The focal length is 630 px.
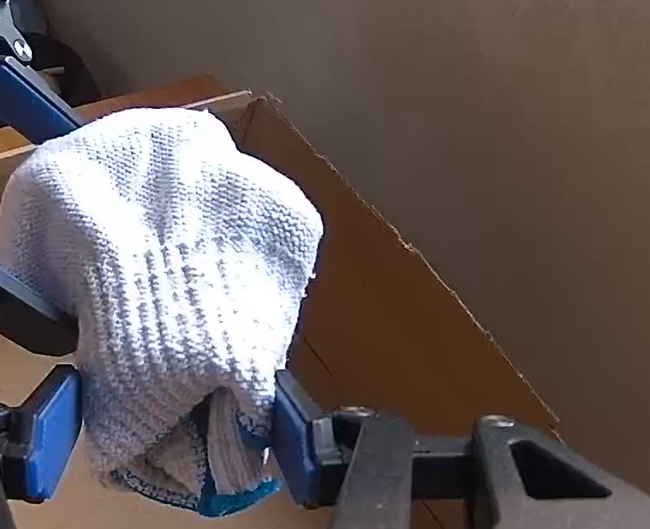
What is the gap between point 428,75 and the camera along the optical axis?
57.7 cm

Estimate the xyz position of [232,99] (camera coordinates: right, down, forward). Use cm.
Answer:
(-5.2, -9.5, 36.0)

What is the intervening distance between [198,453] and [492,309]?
0.533 m

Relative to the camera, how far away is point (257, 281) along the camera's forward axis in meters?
0.148

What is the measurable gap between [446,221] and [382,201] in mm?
83

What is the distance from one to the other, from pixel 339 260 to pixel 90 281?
24.0 cm

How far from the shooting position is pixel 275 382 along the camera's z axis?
0.447ft

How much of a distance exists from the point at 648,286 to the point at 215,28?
0.587 metres

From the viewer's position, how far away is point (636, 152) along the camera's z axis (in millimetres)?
462

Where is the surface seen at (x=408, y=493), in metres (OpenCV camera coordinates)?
(0.012, 0.029, 0.077)

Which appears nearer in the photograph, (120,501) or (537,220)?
(120,501)

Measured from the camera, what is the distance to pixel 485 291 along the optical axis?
2.078 ft

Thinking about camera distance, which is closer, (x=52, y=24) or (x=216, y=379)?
(x=216, y=379)

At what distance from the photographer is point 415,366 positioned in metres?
0.347

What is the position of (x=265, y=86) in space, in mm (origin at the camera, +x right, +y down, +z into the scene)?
(-68, -214, 749)

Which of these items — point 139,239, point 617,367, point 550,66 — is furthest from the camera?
point 617,367

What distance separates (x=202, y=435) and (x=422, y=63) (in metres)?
0.508

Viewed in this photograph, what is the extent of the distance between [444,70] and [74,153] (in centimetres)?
47.5

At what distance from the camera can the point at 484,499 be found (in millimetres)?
77

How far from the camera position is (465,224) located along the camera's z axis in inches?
24.35

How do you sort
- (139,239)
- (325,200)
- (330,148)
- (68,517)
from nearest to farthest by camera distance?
(139,239) < (68,517) < (325,200) < (330,148)

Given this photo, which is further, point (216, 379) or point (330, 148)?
point (330, 148)

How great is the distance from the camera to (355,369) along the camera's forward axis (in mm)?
383
